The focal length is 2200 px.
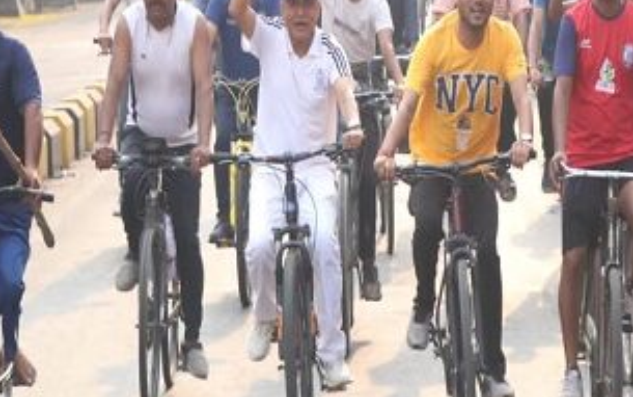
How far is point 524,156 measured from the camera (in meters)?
8.03

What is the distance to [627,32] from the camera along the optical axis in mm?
8877

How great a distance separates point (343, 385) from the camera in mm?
8512

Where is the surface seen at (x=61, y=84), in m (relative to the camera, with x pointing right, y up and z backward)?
(-3.23, 1.44, -28.06)

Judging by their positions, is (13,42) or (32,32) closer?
(13,42)

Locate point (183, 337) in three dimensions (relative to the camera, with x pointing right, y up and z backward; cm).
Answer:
(-59, -62, -985)

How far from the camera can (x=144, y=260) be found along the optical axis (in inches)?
352

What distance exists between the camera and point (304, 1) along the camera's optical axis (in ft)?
29.6

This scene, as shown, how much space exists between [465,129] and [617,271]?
979mm

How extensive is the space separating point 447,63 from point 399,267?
14.9ft

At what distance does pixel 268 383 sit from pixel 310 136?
1397 mm

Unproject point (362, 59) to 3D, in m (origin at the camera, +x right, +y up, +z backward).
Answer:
(0.26, 0.78, -12.42)

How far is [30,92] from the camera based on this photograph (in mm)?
8501

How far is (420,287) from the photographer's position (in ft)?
28.2

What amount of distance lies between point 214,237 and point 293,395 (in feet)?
14.6

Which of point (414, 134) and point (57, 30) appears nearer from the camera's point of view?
point (414, 134)

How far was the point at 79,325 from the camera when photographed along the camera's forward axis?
1138cm

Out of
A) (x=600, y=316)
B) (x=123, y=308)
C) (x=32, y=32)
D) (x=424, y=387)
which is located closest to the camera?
(x=600, y=316)

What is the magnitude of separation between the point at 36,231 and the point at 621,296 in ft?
25.8

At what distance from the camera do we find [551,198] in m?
15.8

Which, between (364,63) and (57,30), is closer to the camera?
(364,63)

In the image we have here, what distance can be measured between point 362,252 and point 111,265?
232cm

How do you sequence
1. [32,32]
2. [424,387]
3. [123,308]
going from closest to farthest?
[424,387]
[123,308]
[32,32]
